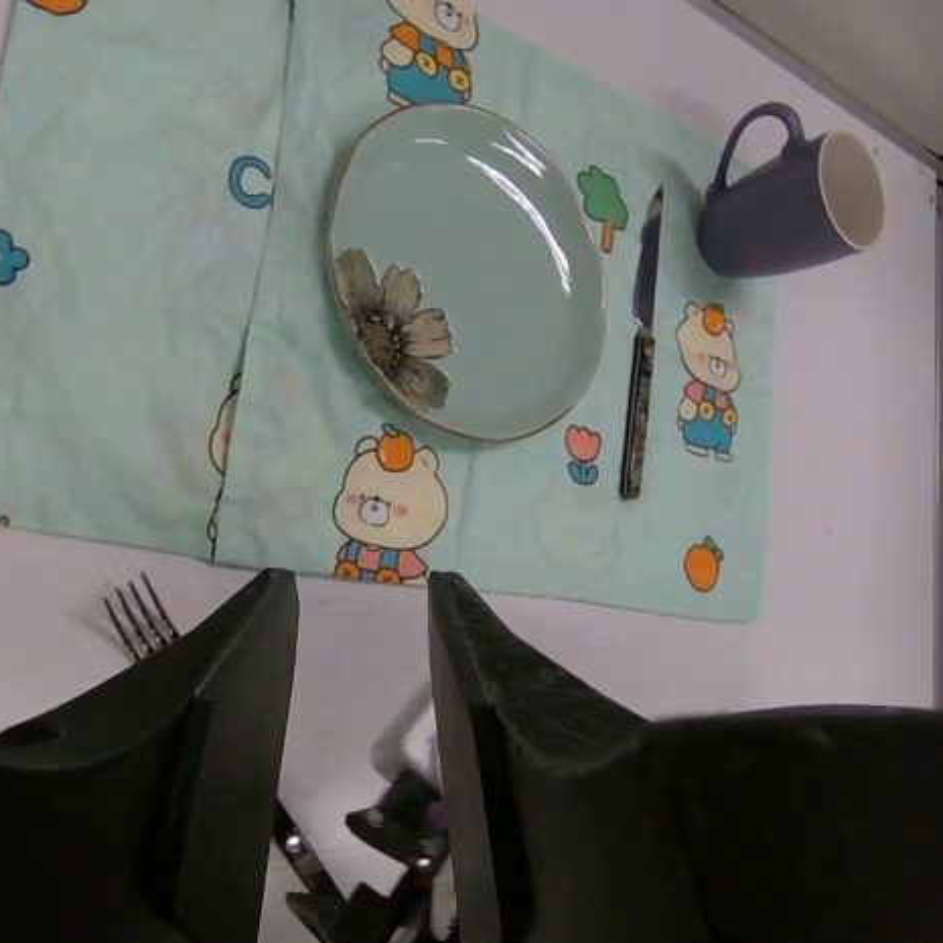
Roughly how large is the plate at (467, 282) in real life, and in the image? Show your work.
True span: about 20.0 cm
Edge pixels: (466, 108), (466, 437)
Span in the image = 437 - 108 = 329 px
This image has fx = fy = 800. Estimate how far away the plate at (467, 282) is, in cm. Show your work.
Depth = focal length * true span / span in the image = 800 * 20.0 / 329 = 48.6 cm
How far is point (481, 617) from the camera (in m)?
0.115
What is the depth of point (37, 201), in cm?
35.6
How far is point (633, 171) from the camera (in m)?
0.560
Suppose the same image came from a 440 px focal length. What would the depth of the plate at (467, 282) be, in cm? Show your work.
Depth = focal length * true span / span in the image = 440 * 20.0 / 329 = 26.7 cm
